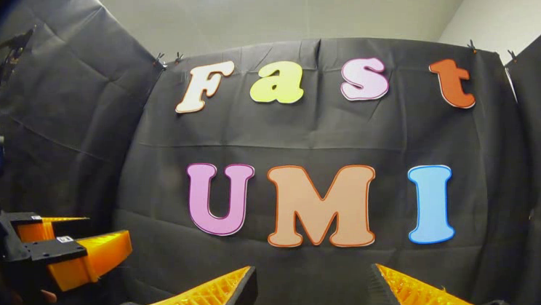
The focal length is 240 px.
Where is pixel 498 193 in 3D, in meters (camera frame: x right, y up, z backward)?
(0.797, -0.137, -0.547)

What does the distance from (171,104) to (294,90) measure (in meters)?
0.639

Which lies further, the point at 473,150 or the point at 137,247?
the point at 137,247

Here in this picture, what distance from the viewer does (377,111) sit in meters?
0.808

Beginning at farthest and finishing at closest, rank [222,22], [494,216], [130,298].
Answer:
1. [222,22]
2. [130,298]
3. [494,216]

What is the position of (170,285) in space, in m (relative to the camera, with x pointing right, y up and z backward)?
(-0.458, -0.611, -0.805)

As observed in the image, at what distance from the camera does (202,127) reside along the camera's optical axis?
1.021 m

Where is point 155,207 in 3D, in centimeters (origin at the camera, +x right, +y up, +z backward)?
(-51.6, -24.9, -94.2)

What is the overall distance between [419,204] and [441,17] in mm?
2202

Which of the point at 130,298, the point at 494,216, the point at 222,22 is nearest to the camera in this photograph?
the point at 494,216

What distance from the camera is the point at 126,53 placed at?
43.23 inches

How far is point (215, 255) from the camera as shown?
802 millimetres

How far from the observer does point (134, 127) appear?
45.73 inches

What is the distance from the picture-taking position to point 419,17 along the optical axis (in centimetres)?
161.6

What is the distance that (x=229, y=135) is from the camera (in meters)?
0.963

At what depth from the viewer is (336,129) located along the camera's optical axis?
83.9cm

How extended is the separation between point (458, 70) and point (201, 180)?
120.1 centimetres

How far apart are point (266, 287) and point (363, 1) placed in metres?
2.427

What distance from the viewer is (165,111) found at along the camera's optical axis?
1146mm

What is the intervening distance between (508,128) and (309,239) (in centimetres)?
93.6

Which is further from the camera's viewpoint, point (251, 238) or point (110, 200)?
point (110, 200)

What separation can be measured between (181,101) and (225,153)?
0.455 metres
